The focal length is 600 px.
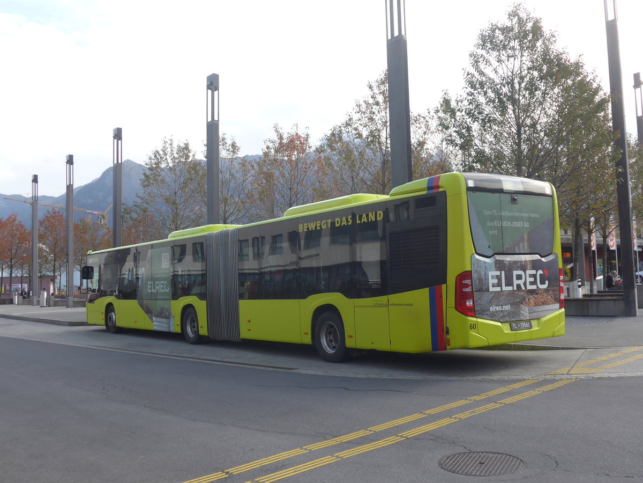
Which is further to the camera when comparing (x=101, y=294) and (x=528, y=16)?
(x=101, y=294)

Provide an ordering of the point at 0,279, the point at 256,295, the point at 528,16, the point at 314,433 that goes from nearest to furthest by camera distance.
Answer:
1. the point at 314,433
2. the point at 256,295
3. the point at 528,16
4. the point at 0,279

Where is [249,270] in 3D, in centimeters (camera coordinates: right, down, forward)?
(-170, 68, 1427)

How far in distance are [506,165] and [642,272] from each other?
1528 inches

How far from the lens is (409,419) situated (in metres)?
6.73

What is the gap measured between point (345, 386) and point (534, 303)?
361 cm

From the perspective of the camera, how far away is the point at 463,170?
18.9 m

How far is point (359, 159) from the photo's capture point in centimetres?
2450

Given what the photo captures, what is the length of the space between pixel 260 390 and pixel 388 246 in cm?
333

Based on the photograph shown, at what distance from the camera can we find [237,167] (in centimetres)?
3247

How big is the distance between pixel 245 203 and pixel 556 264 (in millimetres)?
21896

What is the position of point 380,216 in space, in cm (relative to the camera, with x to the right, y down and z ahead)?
(105, -45, 1069)

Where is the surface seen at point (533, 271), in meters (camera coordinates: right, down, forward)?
(3.63, 0.52, 10.25)

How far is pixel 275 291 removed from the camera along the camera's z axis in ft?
43.7

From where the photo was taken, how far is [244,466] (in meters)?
5.25

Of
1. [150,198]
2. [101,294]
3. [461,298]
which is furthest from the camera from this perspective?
[150,198]

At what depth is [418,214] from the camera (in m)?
9.96

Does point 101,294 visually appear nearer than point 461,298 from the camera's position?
No

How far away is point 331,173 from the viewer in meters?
27.2

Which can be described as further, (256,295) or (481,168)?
(481,168)

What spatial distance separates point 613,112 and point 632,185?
1291 centimetres

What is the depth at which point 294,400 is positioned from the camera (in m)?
8.12

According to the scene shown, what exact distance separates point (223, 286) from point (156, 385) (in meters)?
5.65
